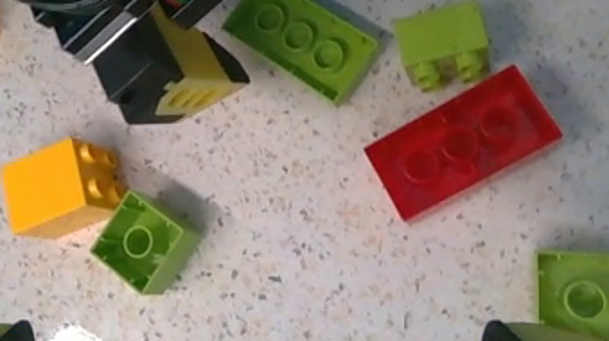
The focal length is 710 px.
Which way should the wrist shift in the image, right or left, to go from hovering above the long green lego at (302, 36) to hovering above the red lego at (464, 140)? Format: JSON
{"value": "right"}
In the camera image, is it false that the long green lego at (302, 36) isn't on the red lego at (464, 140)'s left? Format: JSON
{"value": "yes"}
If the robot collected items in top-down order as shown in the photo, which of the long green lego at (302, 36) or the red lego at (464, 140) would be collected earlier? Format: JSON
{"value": "the long green lego"}
